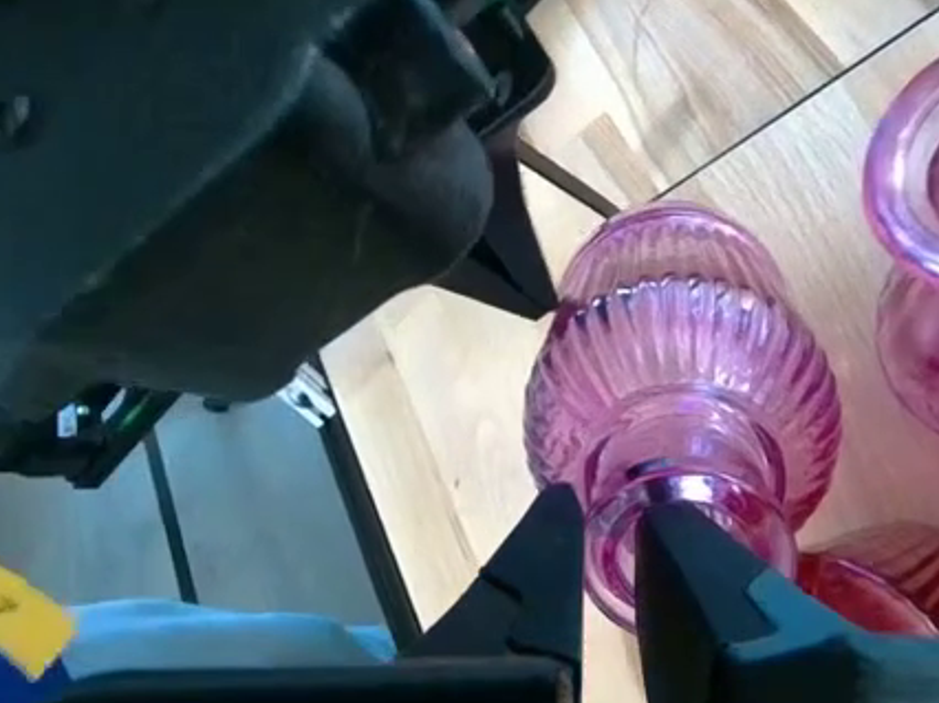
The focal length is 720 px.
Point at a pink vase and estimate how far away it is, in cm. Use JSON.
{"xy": [680, 393], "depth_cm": 11.9}
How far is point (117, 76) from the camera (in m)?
0.067
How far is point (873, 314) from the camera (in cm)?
22.9
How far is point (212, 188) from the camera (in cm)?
6.5
